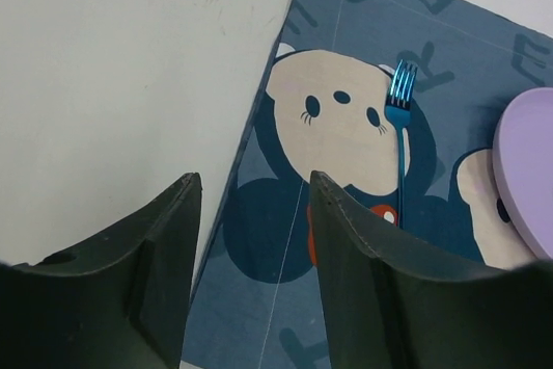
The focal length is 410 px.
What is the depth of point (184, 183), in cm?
12.9
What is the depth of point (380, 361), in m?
0.069
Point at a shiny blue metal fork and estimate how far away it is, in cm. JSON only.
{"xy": [398, 96], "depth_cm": 36.3}
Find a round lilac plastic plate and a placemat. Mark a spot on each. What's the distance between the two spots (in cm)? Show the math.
Round lilac plastic plate: at (534, 146), depth ≈ 37.4 cm
Placemat: at (360, 16), depth ≈ 40.3 cm
Gap in the image plane ≈ 20.2 cm
Depth gap = 40.3 - 37.4 = 2.9 cm
Distance = √(gap in the image plane² + depth gap²) = √(20.2² + 2.9²) = 20.4 cm
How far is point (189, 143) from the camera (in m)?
0.293
